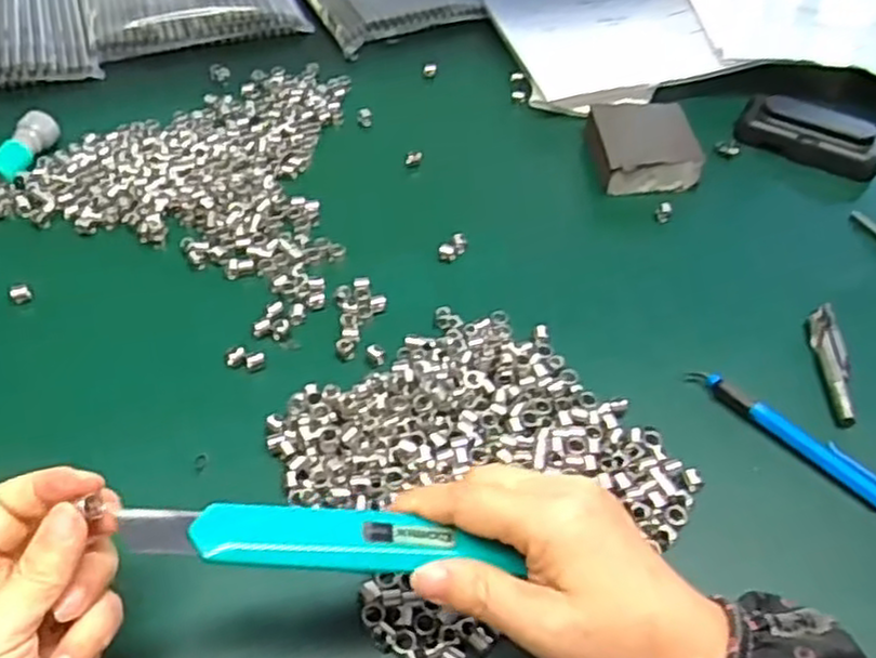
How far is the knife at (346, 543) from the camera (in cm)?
28.8
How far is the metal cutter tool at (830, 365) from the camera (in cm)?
44.7
